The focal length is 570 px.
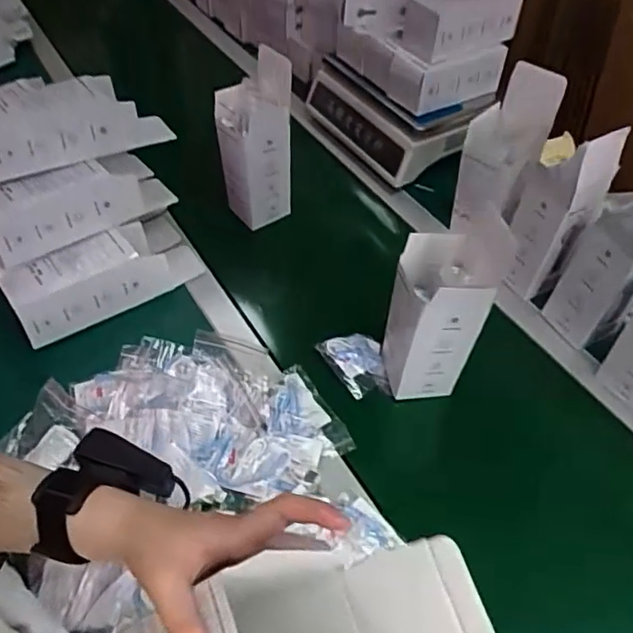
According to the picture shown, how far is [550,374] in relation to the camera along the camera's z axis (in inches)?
29.29

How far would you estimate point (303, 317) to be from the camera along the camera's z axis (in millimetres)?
958

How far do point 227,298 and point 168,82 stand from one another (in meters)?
0.871

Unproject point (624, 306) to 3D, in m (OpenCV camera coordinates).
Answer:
(0.372, -0.012, 0.695)

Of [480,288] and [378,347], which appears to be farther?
[378,347]

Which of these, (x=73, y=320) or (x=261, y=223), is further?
(x=261, y=223)

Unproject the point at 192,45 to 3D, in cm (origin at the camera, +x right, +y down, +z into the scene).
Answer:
(-28.1, -61.7, 130.7)

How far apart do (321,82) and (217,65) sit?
39.7 centimetres

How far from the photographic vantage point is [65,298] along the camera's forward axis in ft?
2.344

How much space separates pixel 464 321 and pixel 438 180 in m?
0.407

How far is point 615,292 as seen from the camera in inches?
26.04

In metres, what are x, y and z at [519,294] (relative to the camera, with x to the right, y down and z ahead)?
(0.278, -0.030, 0.789)

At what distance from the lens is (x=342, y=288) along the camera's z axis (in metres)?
0.933

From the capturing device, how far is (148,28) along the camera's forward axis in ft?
4.541

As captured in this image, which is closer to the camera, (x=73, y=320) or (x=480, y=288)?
(x=480, y=288)

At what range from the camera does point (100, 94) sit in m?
0.740

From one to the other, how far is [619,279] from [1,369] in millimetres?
703

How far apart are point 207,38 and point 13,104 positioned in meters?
0.678

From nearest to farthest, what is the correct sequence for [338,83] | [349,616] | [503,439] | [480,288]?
[349,616]
[480,288]
[503,439]
[338,83]

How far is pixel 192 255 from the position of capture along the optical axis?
82.8 centimetres

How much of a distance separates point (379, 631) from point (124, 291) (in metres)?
0.576

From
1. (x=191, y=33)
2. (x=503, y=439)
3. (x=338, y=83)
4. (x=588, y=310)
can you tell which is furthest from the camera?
(x=191, y=33)

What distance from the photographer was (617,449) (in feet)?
2.354
